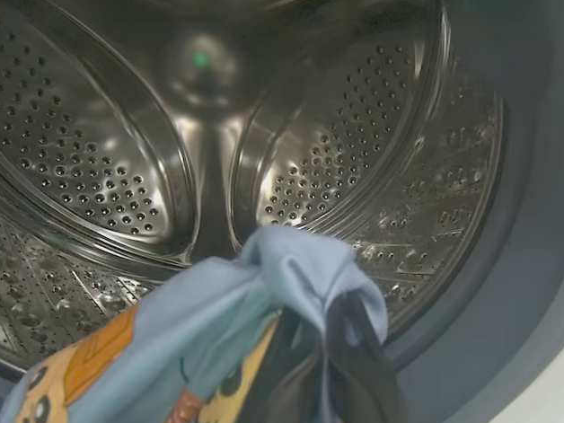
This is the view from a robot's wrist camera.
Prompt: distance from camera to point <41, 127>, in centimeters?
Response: ~48.6 cm.

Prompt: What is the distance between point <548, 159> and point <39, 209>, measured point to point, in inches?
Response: ~20.3 in.

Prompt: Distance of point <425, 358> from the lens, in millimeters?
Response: ~266 mm.

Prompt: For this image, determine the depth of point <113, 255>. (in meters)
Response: ~0.553 m.

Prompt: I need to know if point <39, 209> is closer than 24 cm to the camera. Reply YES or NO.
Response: NO.

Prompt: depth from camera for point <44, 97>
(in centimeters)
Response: ~46.8 cm.

